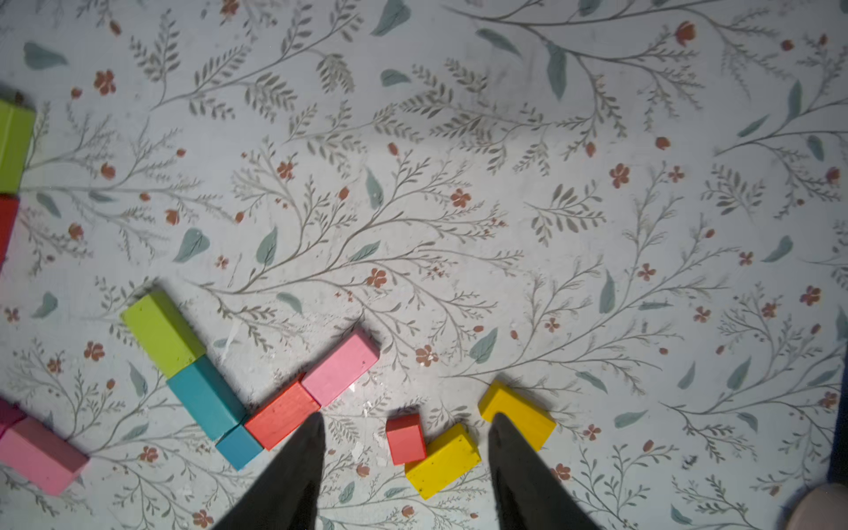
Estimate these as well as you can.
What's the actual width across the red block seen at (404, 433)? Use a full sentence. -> The physical width of the red block seen at (404, 433) comes out to 2.9 centimeters.
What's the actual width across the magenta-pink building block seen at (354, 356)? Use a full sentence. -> The physical width of the magenta-pink building block seen at (354, 356) comes out to 3.0 centimeters.
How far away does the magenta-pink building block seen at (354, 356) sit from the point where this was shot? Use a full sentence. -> Along the camera's viewing axis, the magenta-pink building block seen at (354, 356) is 23.9 centimeters out.
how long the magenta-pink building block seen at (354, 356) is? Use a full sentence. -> The true length of the magenta-pink building block seen at (354, 356), not its pixel size, is 6.4 centimeters.
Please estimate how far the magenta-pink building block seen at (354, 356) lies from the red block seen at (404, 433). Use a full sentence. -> The straight-line distance between the magenta-pink building block seen at (354, 356) and the red block seen at (404, 433) is 7.6 centimeters.
